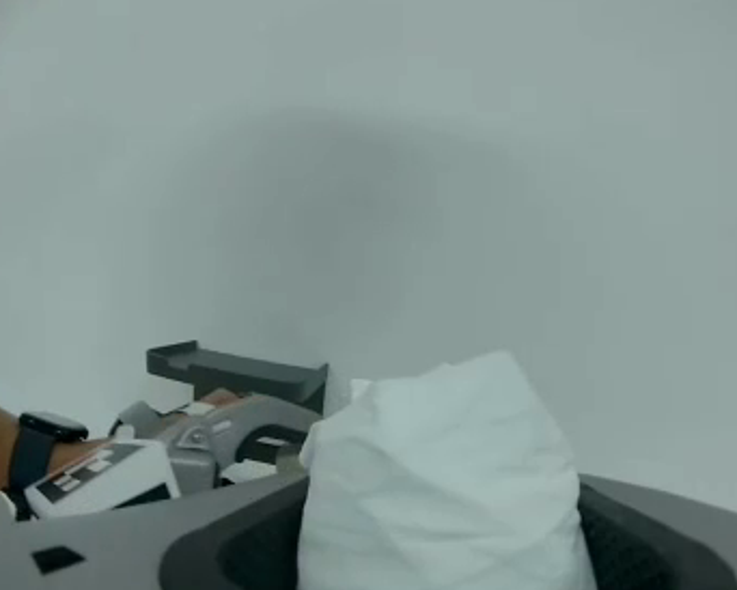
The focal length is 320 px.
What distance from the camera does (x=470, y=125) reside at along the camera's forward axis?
1.143ft

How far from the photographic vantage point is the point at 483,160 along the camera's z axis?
0.347 m

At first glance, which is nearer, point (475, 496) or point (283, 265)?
point (475, 496)

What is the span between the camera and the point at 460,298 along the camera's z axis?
0.353 metres

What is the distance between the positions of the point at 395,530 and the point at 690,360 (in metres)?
0.501

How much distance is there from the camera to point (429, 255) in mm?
356

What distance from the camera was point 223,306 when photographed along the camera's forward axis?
15.31 inches

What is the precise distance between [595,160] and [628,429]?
0.363m

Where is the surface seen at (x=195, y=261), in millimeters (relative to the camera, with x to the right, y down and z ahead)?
(-213, -41, 393)

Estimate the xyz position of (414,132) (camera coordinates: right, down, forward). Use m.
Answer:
(0.048, -0.190, 0.357)

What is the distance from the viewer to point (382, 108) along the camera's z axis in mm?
361

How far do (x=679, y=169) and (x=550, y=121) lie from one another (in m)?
0.211

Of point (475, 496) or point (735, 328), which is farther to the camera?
point (735, 328)

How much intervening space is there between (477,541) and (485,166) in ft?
1.208

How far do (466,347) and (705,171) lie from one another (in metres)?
0.451

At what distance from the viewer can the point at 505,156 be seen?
344mm

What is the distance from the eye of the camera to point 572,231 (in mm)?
334

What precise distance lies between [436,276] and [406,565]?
310 millimetres

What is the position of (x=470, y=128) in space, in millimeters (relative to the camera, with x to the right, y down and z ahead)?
(113, -199, 348)

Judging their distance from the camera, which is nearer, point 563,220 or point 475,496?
point 475,496

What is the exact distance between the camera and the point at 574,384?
336 millimetres
